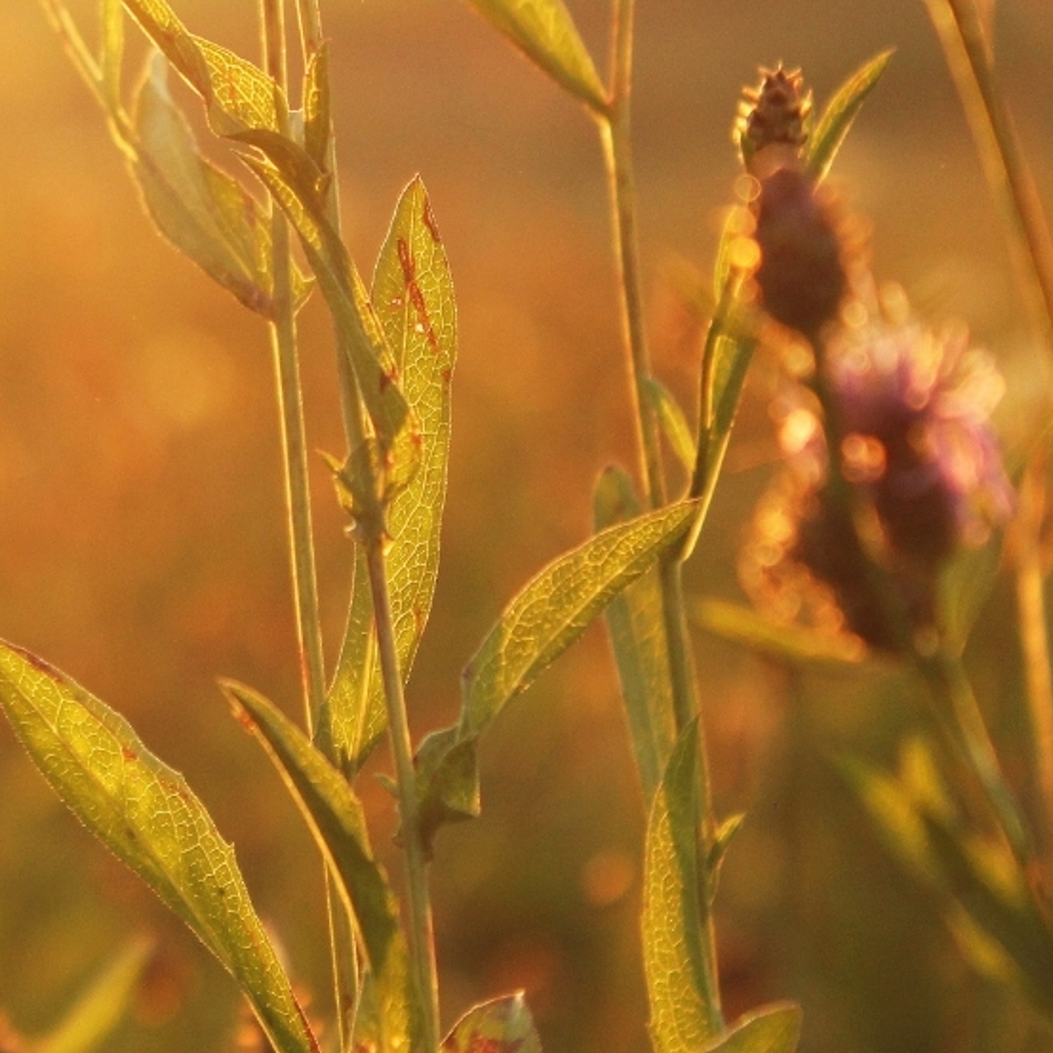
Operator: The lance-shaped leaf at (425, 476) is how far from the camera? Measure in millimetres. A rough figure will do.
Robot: The depth at the lance-shaped leaf at (425, 476) is 319 millimeters.
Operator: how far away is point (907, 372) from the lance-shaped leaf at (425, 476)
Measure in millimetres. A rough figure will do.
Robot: A string stretched from the lance-shaped leaf at (425, 476) to point (907, 372) would measure 65 millimeters.
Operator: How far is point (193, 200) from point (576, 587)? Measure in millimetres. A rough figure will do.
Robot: In the real scene, point (193, 200) and point (576, 587) are separated by 52 millimeters, point to point.
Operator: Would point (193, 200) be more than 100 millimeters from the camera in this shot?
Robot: Yep.
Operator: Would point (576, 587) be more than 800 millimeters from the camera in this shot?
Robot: Nope.
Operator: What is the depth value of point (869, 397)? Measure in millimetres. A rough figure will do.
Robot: Along the camera's viewing axis, point (869, 397) is 348 millimeters out.
